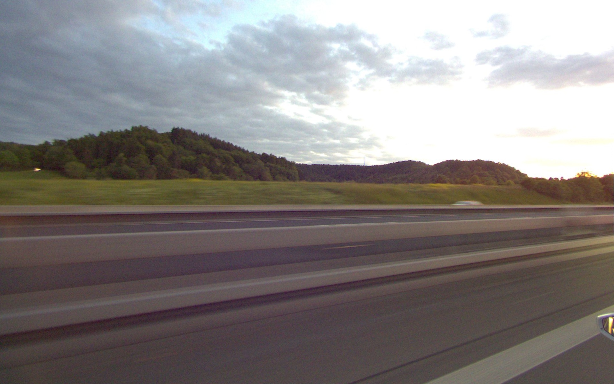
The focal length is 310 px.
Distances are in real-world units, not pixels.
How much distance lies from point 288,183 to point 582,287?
47.0 m

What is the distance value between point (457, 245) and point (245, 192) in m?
34.3

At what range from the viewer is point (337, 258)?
7441 millimetres

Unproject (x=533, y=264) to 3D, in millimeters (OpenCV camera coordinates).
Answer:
(3495, 1043, 4903)

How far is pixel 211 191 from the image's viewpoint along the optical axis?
39.5m

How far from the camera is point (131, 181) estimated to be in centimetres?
4178

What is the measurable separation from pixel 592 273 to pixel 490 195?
71326mm

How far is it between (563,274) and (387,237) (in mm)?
4897

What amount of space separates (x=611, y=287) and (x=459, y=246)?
414 cm

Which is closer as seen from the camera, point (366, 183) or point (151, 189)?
point (151, 189)

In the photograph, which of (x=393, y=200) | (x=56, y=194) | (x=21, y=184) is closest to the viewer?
(x=56, y=194)

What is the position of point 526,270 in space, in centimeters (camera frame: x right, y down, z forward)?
(393, 133, 570)

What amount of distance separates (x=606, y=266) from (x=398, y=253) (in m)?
4.51

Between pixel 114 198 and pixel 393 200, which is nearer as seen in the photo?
pixel 114 198

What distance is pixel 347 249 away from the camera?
362 cm

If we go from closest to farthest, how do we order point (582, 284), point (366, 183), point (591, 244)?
point (582, 284) → point (591, 244) → point (366, 183)

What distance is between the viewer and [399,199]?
53.7 meters

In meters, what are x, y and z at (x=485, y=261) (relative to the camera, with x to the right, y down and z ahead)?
(2.46, 0.91, 4.39)

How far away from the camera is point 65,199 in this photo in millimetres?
30834

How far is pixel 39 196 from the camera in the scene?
30291 millimetres

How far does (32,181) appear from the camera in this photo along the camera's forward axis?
33743 millimetres

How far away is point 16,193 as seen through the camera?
1188 inches

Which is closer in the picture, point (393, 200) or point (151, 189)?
point (151, 189)
